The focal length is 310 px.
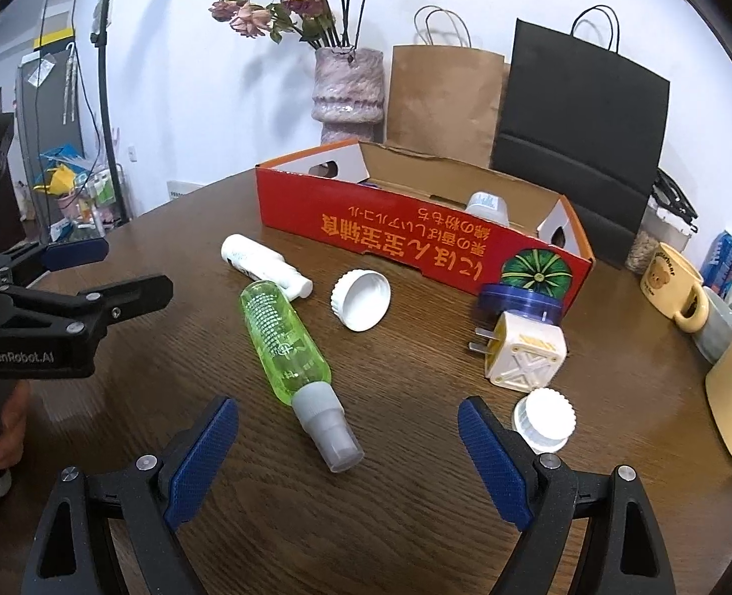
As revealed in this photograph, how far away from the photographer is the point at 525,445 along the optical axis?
7.5 cm

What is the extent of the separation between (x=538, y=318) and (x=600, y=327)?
140 mm

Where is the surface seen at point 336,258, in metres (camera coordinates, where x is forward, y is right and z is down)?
(0.282, -0.027, -0.036)

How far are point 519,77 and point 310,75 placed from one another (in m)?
0.46

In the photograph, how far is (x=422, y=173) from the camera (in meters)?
0.43

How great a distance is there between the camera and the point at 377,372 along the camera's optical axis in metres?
0.18

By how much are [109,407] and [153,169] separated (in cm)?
135.4

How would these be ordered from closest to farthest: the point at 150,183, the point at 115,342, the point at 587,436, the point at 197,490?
the point at 197,490
the point at 587,436
the point at 115,342
the point at 150,183

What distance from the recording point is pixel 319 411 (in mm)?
130

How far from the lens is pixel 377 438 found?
0.15m

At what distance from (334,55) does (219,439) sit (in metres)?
0.55

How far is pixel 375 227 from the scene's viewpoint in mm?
261

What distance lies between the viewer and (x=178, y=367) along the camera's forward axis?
0.548 feet

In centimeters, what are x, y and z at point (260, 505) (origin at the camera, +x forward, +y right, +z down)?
(11.1, -4.8, 9.5)

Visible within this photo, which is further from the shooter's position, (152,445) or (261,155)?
(261,155)

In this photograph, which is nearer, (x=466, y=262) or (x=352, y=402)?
(x=352, y=402)

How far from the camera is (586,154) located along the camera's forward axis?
1.034 ft

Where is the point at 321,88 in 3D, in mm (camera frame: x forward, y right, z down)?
(443, -72, -366)

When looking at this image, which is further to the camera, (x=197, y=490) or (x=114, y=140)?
(x=114, y=140)

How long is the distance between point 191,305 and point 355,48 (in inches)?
18.51

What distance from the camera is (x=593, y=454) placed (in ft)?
0.45

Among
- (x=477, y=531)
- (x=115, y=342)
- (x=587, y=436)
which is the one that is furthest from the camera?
(x=115, y=342)

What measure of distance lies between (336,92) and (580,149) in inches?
15.41
